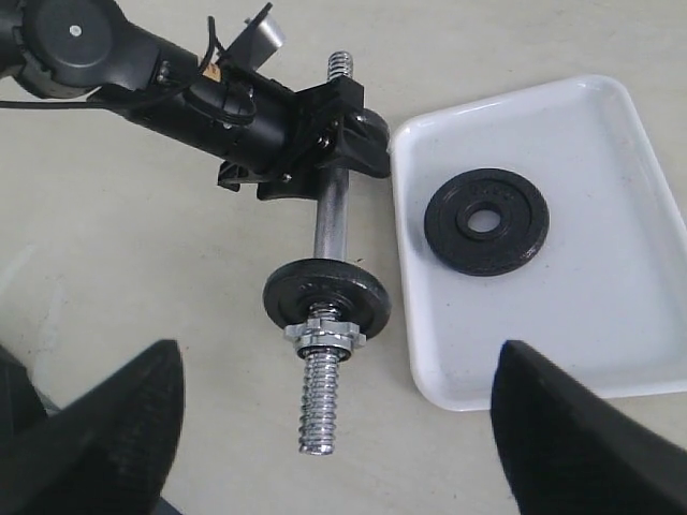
Input: After mirroring the image top-to-bottom, is the white tray located at (633, 354) on the left or right side?
(A) left (B) right
Output: (B) right
Input: Which side of the image centre has room free of the black plate located at (485, 223), right or left?
(A) right (B) left
Output: (B) left
